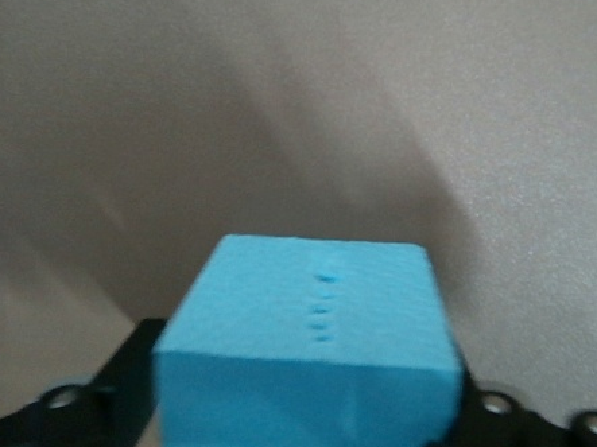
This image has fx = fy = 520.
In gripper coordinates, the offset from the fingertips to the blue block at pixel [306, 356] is 6 mm to the right, 31 mm up and 64 mm back.
